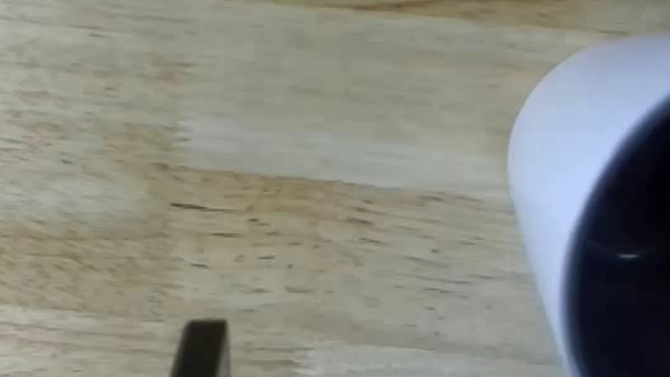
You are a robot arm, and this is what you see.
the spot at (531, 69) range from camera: 10.6 inches
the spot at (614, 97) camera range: 6.6 inches
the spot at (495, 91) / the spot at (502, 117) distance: 0.3 inches
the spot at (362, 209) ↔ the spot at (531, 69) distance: 2.5 inches
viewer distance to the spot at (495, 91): 10.6 inches
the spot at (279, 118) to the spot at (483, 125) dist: 2.4 inches
